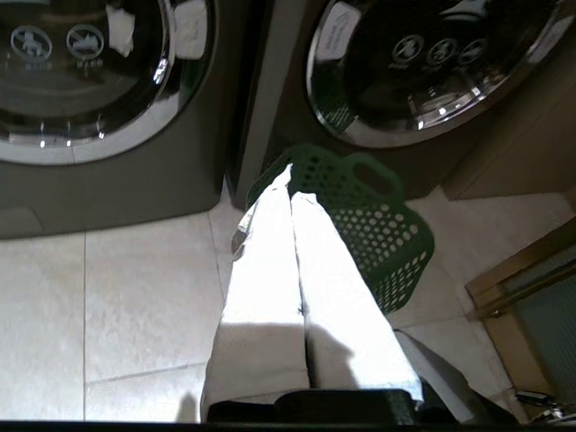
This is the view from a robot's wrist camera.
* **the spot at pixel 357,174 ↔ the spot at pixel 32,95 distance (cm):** 69.3
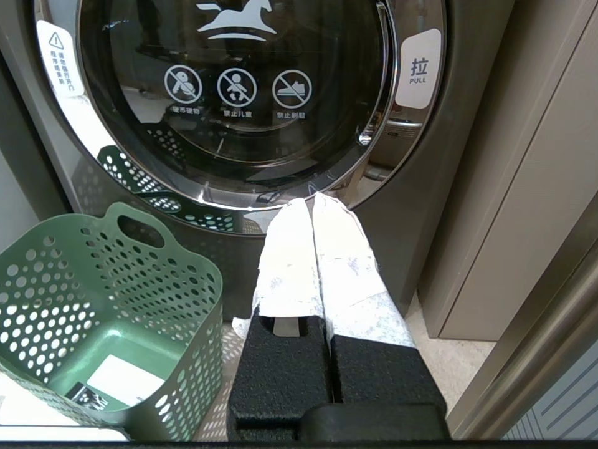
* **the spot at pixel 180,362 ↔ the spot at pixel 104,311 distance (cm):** 42.8
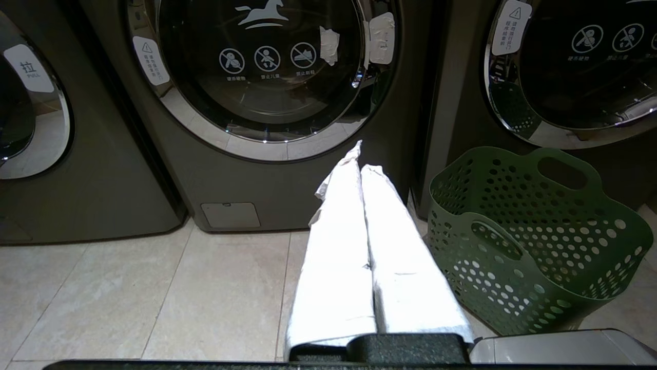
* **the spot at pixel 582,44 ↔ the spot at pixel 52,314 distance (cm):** 146.5
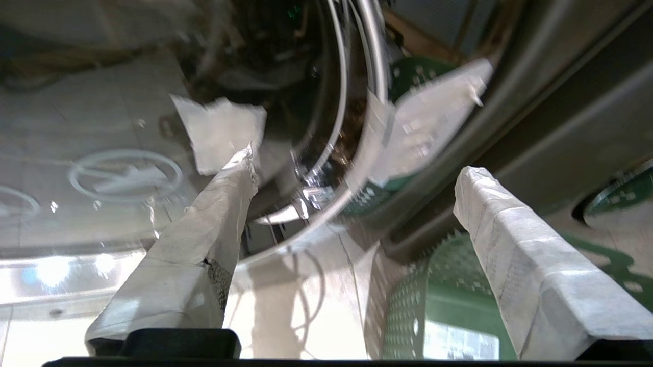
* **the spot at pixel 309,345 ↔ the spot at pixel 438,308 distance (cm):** 28.8
